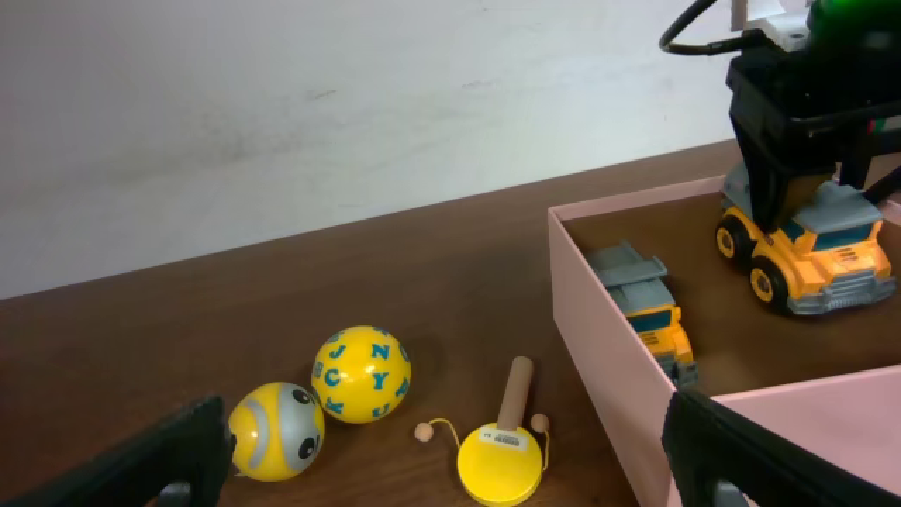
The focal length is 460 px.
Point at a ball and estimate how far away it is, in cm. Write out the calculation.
Location: (361, 366)
Opposite edges: (318, 396), (405, 352)
Size in the image = √((405 − 318)² + (396 − 352)²) = 97 px
True size ≈ 6.1 cm
Distance = focal length × true size / size in the image = 460 × 6.1 / 97 = 28.9 cm
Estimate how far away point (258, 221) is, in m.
0.590
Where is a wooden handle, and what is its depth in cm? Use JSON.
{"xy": [521, 372], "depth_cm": 31.3}
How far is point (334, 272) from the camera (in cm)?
50.7
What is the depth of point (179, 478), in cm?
7.8
